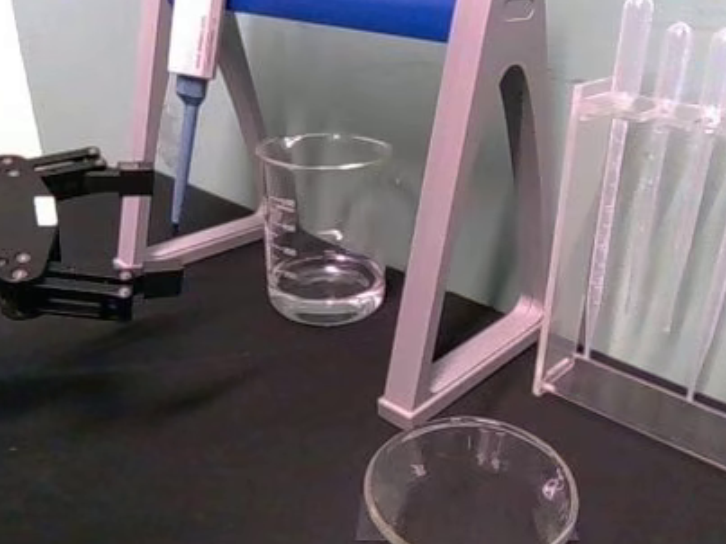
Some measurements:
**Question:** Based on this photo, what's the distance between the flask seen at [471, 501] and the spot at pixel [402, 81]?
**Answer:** Roughly 426 mm

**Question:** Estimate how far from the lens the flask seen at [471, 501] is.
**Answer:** Roughly 163 mm

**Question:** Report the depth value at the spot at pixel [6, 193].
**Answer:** Roughly 345 mm

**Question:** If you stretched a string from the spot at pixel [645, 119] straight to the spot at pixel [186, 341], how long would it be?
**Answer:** Roughly 319 mm

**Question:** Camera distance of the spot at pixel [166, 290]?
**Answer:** Roughly 345 mm

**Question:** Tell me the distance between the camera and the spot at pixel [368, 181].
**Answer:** Roughly 471 mm

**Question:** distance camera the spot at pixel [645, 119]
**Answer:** Roughly 343 mm

